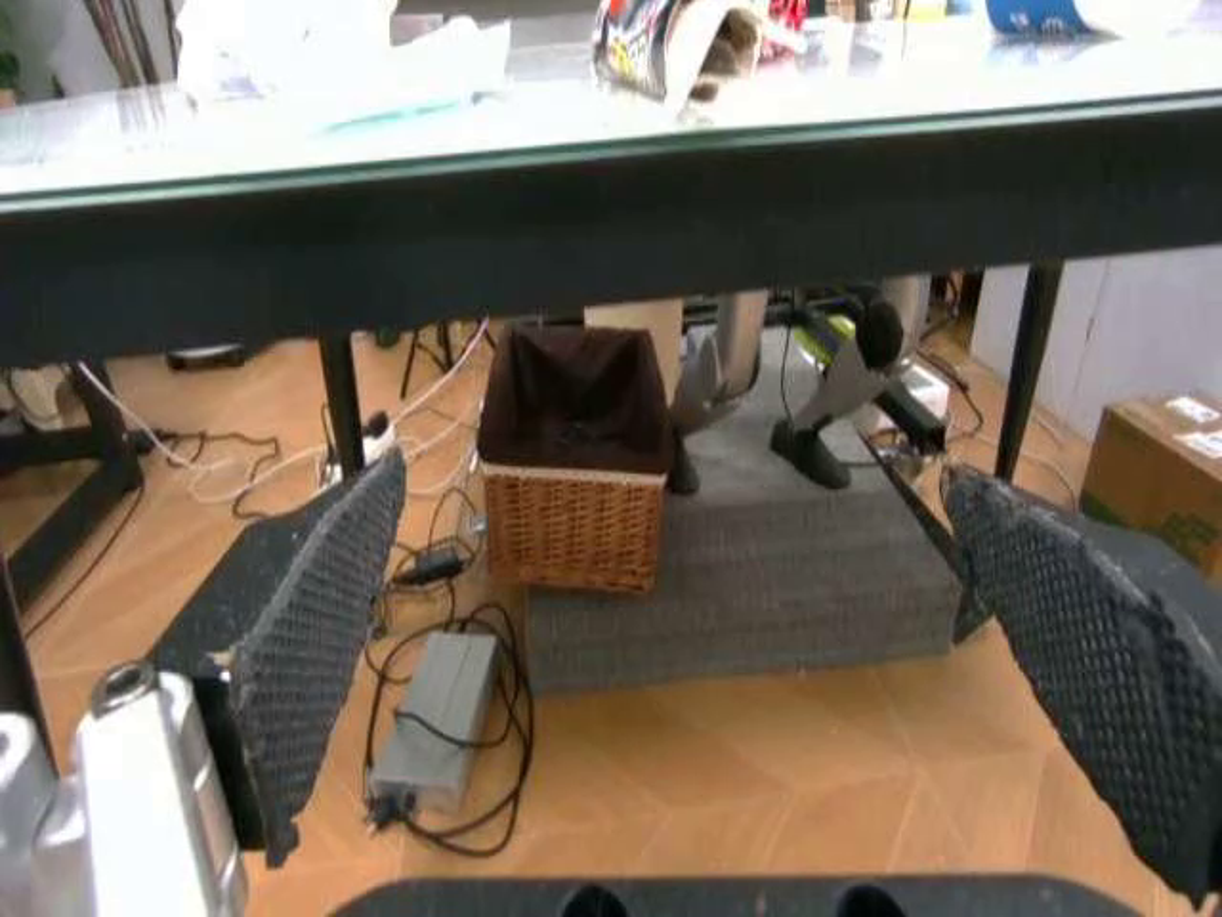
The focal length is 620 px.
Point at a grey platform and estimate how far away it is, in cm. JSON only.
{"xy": [787, 574], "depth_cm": 110.5}
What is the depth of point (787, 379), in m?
1.672
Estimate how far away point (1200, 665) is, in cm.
7.3
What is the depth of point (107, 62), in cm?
220.0
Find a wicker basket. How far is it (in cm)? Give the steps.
Location: (583, 530)
Opposite edges: (489, 521), (660, 535)
Size in the image = sqrt((660 - 489)**2 + (535 - 521)**2) = 172 px
Real size ~ 28.7 cm
Distance from the camera = focal length * real size / size in the image = 620 * 28.7 / 172 = 103.5 cm
